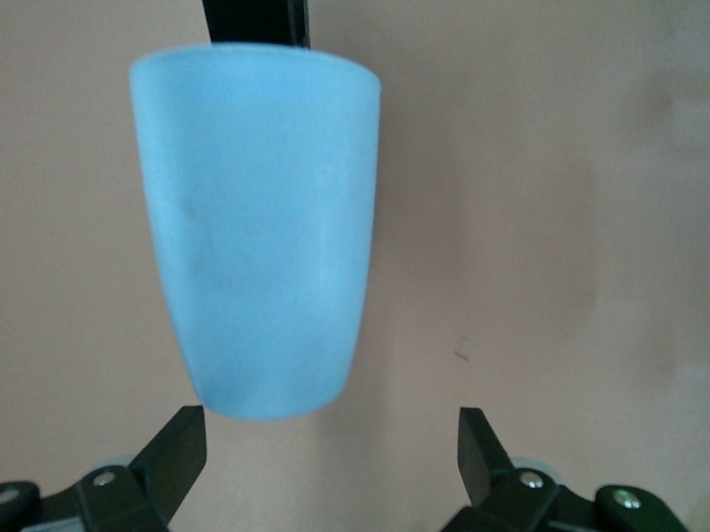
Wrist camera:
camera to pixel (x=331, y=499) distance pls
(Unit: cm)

about 48.4cm

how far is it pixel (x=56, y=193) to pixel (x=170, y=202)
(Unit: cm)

about 37.7cm

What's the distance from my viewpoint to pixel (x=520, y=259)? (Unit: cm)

about 51.5cm

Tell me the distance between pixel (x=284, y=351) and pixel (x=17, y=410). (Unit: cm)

about 43.1cm

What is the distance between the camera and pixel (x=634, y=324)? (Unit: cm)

about 53.3cm

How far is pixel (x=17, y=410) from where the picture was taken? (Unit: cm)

about 44.3cm

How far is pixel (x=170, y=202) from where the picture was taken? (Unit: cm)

about 16.7cm

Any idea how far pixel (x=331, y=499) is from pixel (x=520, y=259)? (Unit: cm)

about 35.5cm

